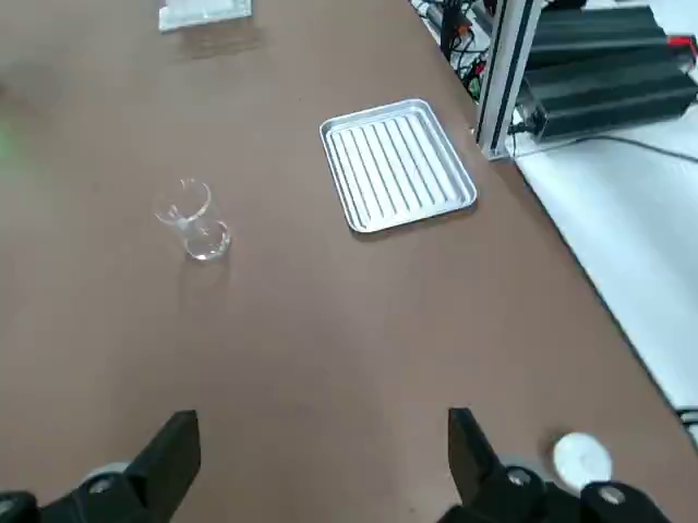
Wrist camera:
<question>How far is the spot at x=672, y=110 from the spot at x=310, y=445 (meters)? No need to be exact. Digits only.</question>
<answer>0.75</answer>
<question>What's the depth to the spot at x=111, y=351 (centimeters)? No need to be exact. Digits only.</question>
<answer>56</answer>
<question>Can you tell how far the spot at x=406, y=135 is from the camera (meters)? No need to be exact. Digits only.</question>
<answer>0.72</answer>
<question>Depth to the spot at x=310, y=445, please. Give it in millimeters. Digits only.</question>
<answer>478</answer>
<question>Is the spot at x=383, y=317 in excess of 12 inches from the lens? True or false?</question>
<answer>true</answer>
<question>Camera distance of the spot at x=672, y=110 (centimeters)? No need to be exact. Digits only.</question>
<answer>68</answer>
